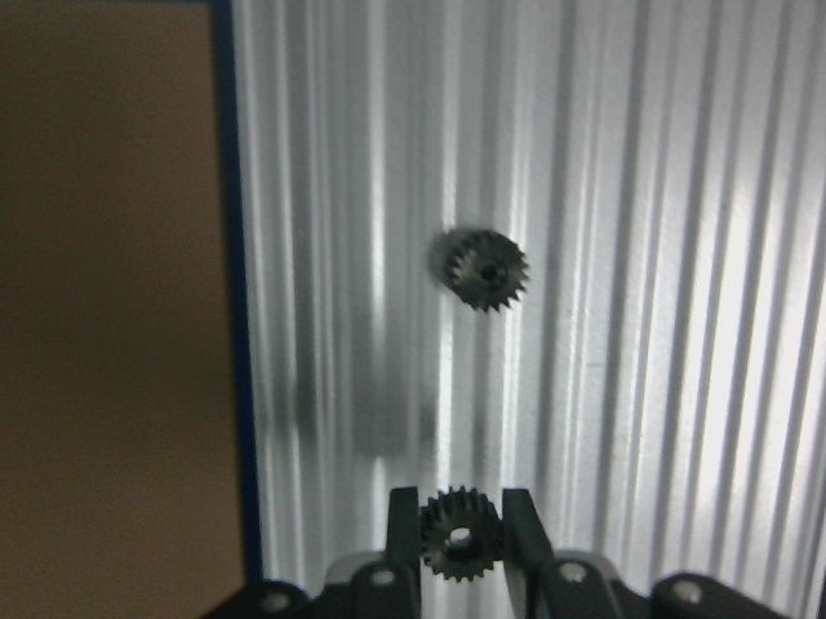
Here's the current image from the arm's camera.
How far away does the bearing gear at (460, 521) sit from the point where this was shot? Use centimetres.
14.1 centimetres
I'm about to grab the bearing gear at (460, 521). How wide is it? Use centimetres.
1.8 centimetres
